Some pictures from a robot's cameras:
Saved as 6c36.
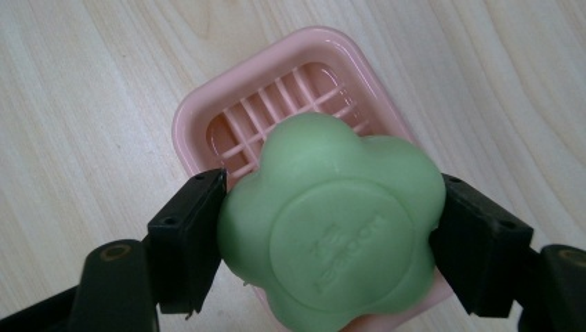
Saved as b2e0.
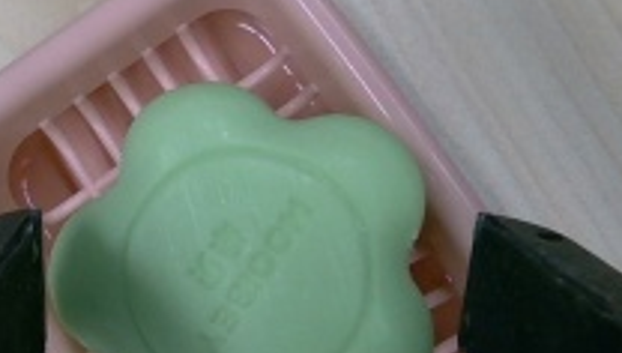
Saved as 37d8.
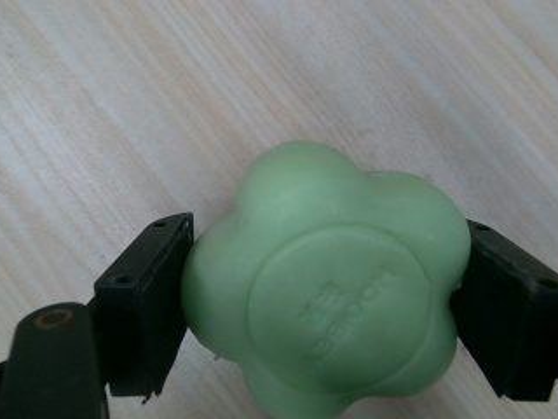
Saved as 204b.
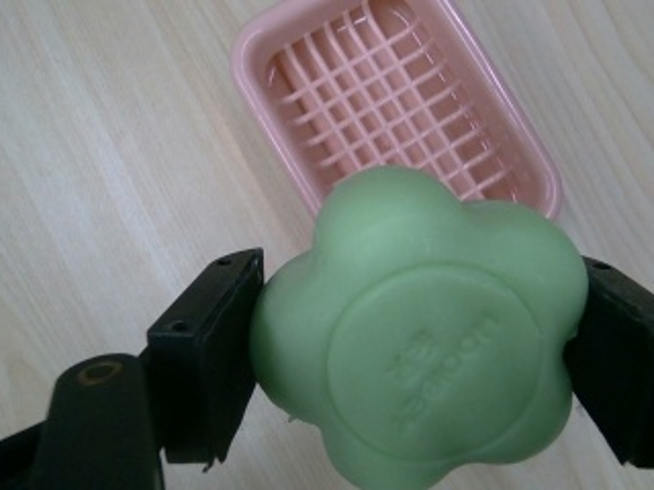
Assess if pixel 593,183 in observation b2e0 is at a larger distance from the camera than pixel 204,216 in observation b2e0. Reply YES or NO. YES
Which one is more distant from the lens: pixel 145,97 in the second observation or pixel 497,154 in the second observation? pixel 497,154 in the second observation
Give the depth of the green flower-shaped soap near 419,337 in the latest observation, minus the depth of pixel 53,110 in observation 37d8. -4.7 cm
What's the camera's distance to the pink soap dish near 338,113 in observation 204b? approximately 18.0 cm
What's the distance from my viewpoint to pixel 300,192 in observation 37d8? approximately 7.0 cm
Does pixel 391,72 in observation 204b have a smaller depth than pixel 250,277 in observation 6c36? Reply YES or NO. NO
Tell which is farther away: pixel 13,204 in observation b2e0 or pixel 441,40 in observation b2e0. pixel 441,40 in observation b2e0
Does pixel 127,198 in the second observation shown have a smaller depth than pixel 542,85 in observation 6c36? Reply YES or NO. YES
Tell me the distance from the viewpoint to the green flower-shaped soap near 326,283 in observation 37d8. approximately 7.0 cm
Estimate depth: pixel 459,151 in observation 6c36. approximately 14.9 cm
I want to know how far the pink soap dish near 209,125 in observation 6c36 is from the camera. approximately 13.1 cm
